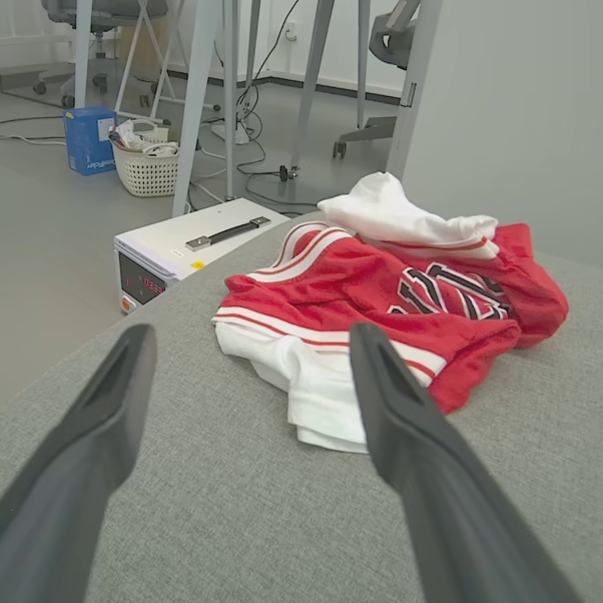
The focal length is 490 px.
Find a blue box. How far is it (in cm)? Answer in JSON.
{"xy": [87, 121], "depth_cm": 159.3}
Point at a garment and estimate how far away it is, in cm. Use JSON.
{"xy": [444, 281], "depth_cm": 31.6}
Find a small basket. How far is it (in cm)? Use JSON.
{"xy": [149, 171], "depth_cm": 146.9}
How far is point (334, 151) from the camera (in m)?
2.020
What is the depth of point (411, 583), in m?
0.209
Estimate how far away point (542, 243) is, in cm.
69.1
